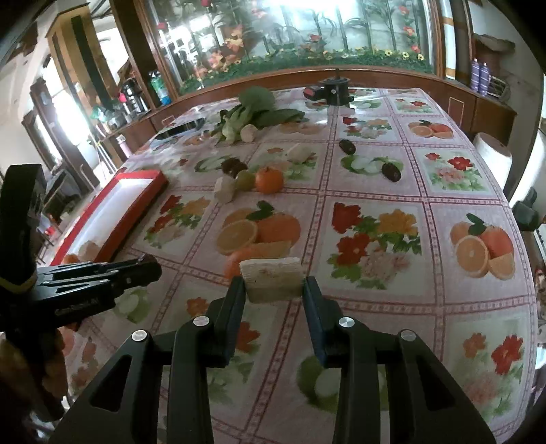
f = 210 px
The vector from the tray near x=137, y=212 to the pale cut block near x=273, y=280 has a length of 26.0 centimeters.
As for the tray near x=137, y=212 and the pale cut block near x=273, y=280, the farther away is the tray.
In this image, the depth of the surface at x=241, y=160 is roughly 31.5 centimeters.
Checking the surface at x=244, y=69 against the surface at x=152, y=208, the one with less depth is the surface at x=152, y=208.
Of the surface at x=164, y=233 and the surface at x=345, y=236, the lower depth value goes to the surface at x=345, y=236.
